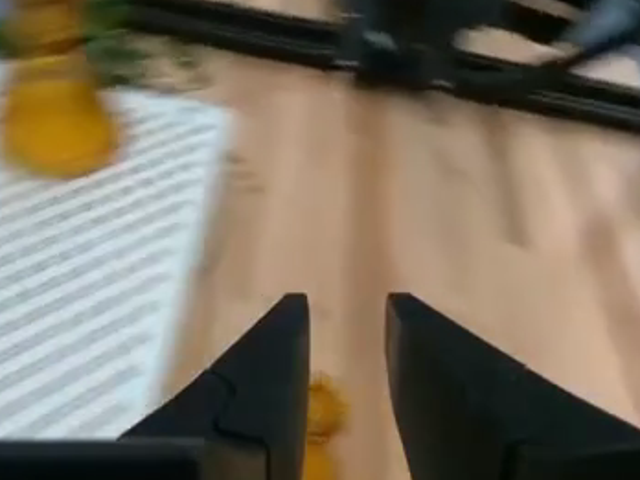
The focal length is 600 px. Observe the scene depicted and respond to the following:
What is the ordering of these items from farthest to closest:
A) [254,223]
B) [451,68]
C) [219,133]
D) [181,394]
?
[451,68], [254,223], [219,133], [181,394]

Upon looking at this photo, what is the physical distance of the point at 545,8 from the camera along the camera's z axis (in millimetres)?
399

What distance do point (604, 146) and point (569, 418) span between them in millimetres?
749

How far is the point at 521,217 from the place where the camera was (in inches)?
23.76

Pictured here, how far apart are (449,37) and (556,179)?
316 mm

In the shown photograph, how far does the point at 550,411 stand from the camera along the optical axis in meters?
0.066

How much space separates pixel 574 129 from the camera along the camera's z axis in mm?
741

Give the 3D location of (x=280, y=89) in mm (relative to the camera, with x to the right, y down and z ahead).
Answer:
(-45, -172, 673)

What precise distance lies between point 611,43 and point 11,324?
68.5cm

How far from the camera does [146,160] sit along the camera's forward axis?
0.332 meters

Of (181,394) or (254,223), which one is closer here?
(181,394)

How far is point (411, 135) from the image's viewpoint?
664 millimetres

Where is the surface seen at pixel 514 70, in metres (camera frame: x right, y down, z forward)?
(0.236, -0.207, 0.729)

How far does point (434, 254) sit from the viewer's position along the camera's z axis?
54.3 centimetres

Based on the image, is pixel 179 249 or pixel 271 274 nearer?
pixel 179 249

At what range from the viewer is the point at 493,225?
586mm

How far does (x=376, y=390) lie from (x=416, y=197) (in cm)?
22.3

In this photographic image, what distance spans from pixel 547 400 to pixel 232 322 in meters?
0.395

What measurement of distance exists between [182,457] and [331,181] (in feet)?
1.810

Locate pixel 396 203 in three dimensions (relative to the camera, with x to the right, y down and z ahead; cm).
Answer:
(7.3, -3.6, 58.0)

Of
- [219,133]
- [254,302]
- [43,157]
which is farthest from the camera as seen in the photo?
[254,302]

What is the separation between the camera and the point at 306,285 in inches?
19.19
